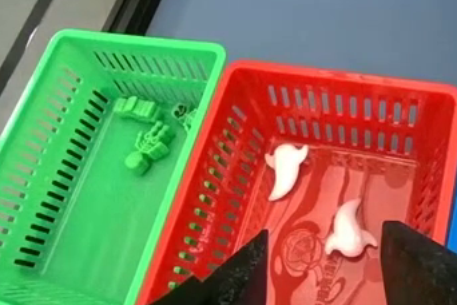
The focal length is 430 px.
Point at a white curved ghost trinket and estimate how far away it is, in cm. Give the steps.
Pixel: (287, 158)
Edges: (286, 145), (286, 193)
Size in pixels = 193 - 145 = 48 px
Actual size: about 2.6 cm
Distance from the camera = focal length * actual size / size in pixels = 430 * 2.6 / 48 = 23.3 cm
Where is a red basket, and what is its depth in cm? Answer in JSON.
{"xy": [380, 125], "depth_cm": 21.4}
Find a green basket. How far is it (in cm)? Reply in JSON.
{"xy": [44, 258], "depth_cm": 25.5}
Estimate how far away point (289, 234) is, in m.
0.23
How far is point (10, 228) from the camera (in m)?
0.24
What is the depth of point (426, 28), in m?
0.26
